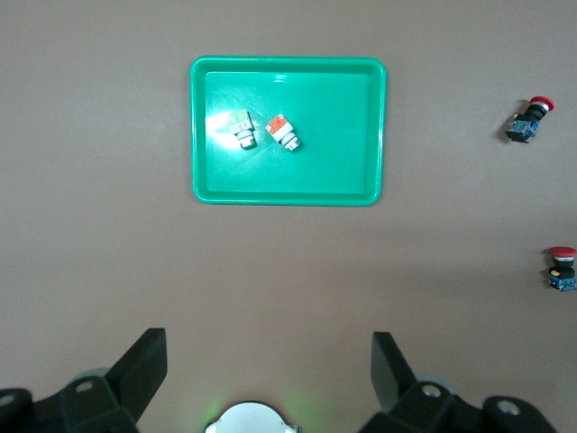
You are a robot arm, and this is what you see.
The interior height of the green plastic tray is 2.2cm.
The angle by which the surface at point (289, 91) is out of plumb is 90°.
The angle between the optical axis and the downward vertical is 8°.
